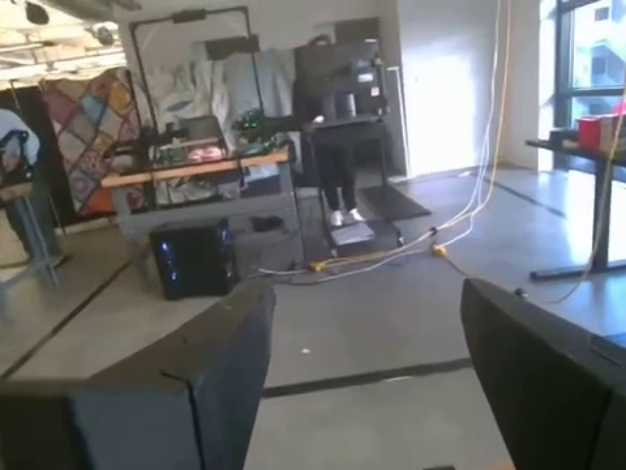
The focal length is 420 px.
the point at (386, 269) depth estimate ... 2.81 meters
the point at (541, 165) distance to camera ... 4.70 meters
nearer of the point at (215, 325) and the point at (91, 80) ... the point at (215, 325)
